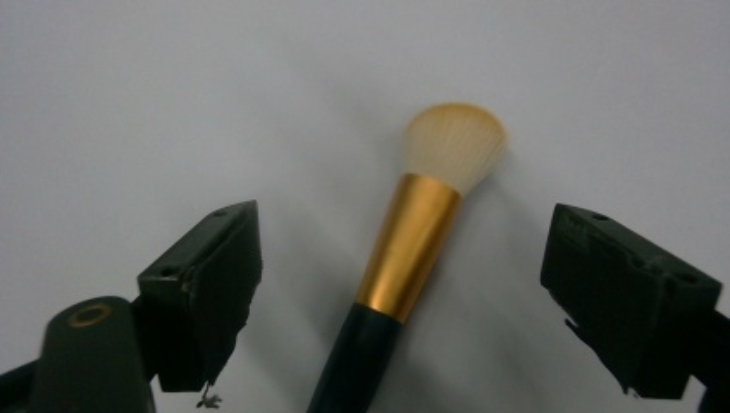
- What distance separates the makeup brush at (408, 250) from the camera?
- 11.8 cm
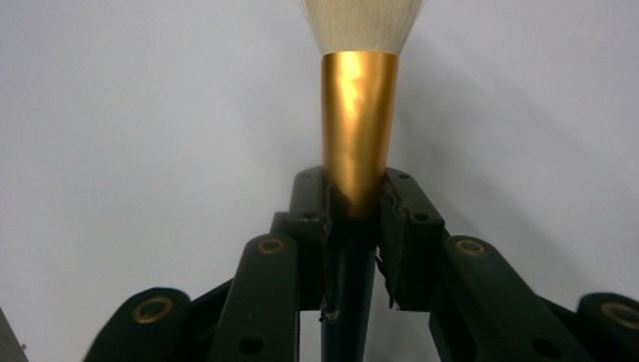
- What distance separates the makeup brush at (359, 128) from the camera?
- 8.4 cm
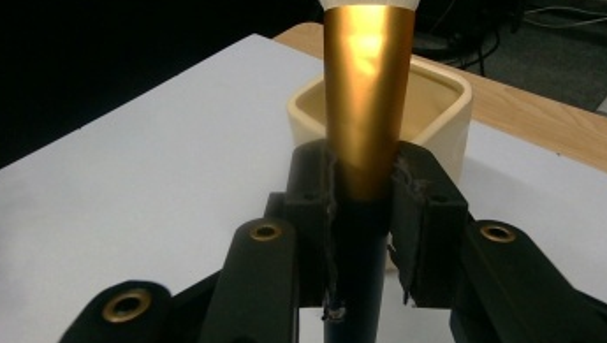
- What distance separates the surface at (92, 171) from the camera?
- 37.5 cm
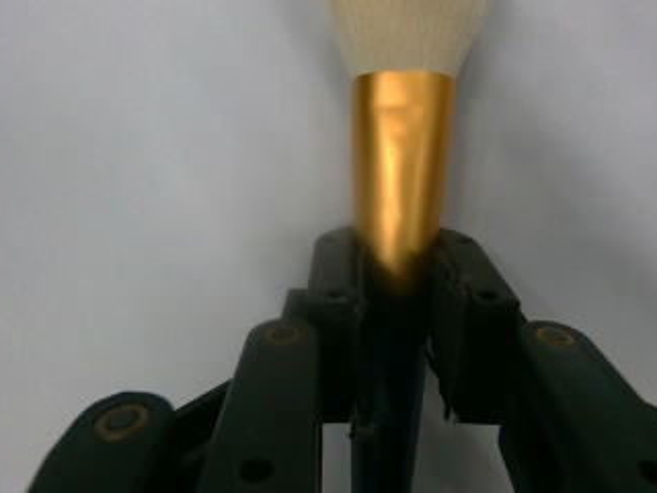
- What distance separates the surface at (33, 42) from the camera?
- 11.3 cm
